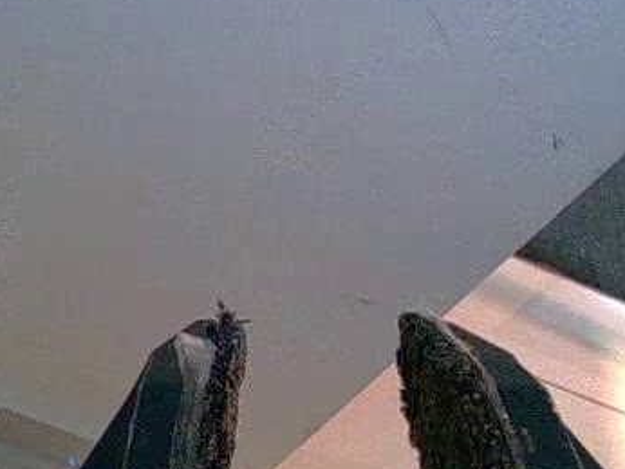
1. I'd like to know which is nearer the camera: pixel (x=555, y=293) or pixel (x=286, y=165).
pixel (x=286, y=165)
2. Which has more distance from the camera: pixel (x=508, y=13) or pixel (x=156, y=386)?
pixel (x=508, y=13)
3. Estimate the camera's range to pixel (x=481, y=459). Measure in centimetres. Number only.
8.0
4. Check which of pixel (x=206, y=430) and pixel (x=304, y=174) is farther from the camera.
pixel (x=304, y=174)
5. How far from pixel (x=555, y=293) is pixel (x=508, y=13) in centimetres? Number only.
99.4
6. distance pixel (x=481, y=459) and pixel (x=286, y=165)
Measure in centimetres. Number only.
24.2
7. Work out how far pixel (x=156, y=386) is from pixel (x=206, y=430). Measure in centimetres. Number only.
0.8
